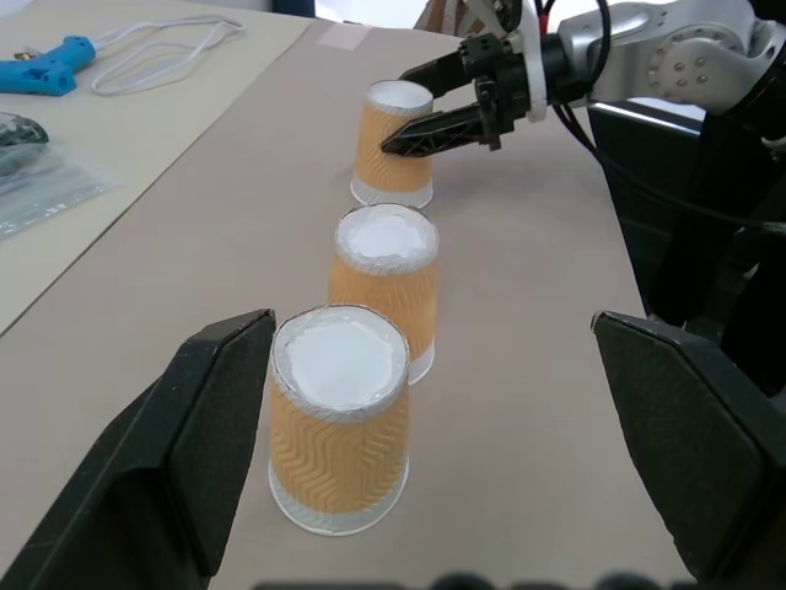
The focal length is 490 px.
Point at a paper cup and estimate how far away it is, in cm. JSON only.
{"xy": [337, 393], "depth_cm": 16.4}
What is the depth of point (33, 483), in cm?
21.7
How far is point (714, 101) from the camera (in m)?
0.335
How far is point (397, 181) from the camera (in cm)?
37.0
